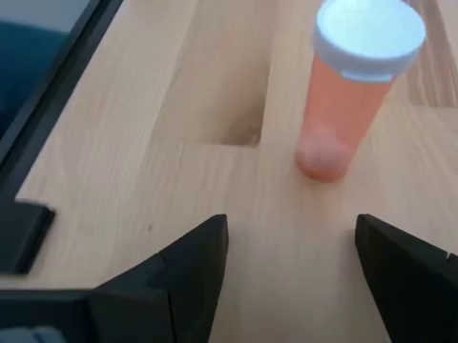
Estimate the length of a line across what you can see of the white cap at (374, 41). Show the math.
Real span ≈ 2.5 cm
Endpoints: (314, 41), (423, 41)
Span in the image = 423 − 314 = 109 px
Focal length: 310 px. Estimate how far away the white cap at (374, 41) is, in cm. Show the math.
Distance from the camera = focal length × real span ÷ span in the image = 310 × 2.5 ÷ 109 = 7.1 cm
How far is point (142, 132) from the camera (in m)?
0.132
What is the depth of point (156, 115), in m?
0.136
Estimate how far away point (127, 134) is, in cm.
13.1
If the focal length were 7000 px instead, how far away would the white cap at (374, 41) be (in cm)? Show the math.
Distance from the camera = focal length × real span ÷ span in the image = 7000 × 2.5 ÷ 109 = 160.6 cm
